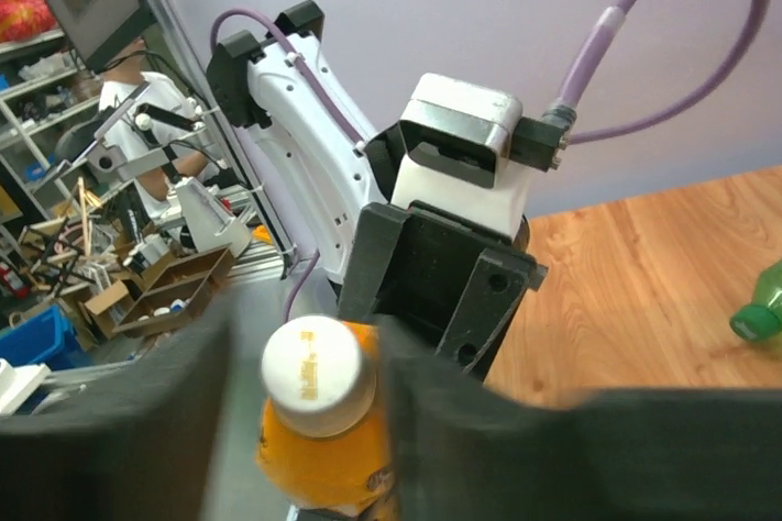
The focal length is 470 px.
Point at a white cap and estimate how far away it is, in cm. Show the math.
Pixel: (318, 374)
Opposite edges: (290, 321), (344, 430)
Span in the image = √((344 − 290)² + (430 − 321)²) = 122 px
Real span ≈ 3.5 cm
Distance = focal length × real span ÷ span in the image = 470 × 3.5 ÷ 122 = 13.5 cm
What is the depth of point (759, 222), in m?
0.554
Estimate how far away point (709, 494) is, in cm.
2.9
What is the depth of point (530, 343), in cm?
54.5
